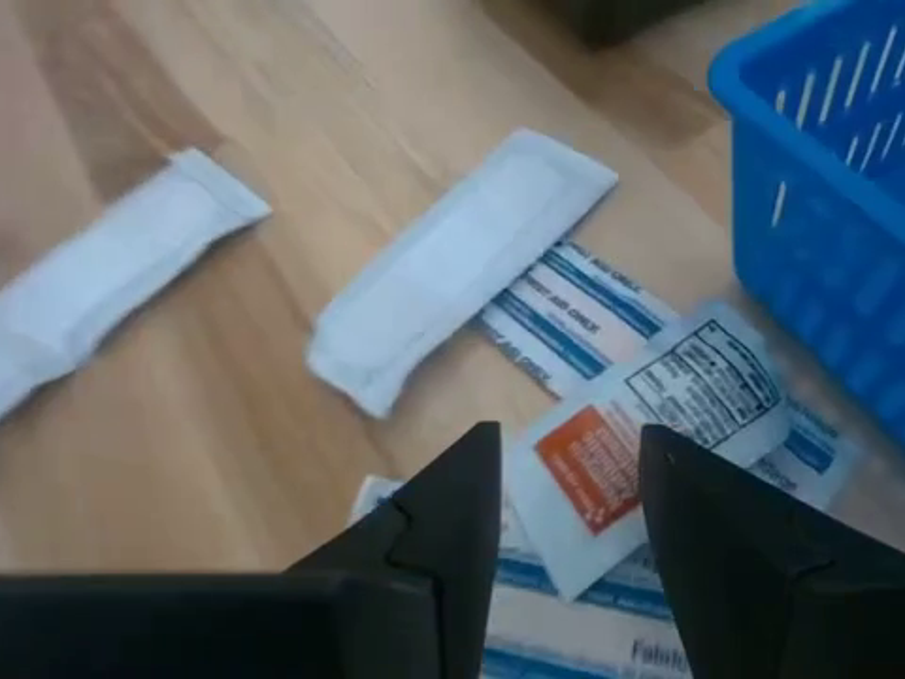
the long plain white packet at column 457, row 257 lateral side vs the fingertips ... Left
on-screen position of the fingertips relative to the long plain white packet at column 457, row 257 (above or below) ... Below
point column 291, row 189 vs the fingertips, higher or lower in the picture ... Higher
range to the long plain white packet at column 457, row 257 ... 15.6 centimeters
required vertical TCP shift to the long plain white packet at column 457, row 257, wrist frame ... 2.1 centimeters up
